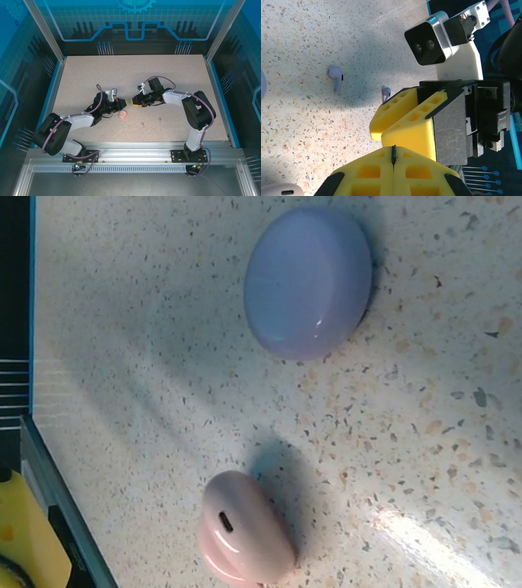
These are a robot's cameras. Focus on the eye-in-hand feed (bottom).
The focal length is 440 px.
The true width of the pink case at x=245, y=532 is thirty-six millimetres.
Between the pink case at x=245, y=532 and the lavender case at x=308, y=282, the one that lies farther from the camera is the pink case.
The direct distance between the lavender case at x=308, y=282 and the pink case at x=245, y=532 works out to ninety-one millimetres.
